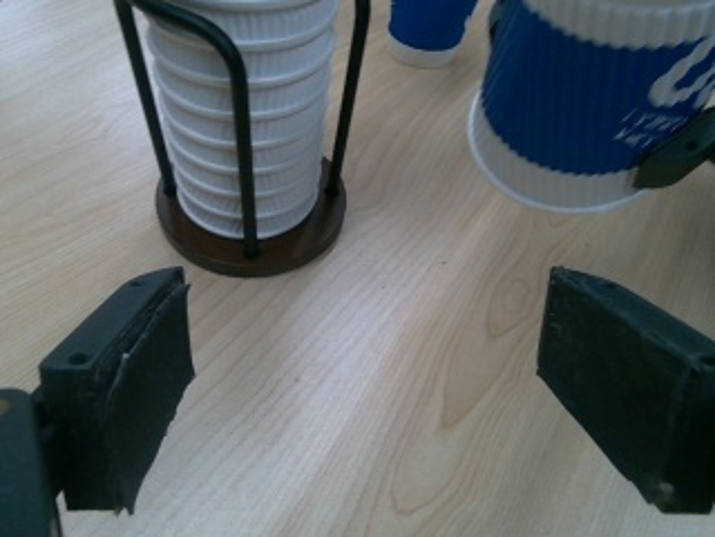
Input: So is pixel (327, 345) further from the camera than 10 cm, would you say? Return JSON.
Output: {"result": true}
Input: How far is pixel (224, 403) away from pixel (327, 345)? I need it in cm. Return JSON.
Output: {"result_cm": 5.5}
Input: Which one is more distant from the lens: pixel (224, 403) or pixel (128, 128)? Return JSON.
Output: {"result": "pixel (128, 128)"}
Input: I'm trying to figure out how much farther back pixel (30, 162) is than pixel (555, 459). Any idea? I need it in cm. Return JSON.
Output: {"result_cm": 5.8}
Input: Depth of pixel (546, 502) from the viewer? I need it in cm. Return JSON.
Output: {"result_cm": 20.6}
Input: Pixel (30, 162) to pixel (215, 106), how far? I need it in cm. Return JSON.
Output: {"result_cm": 16.6}
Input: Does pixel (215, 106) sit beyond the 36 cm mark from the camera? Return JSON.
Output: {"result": false}
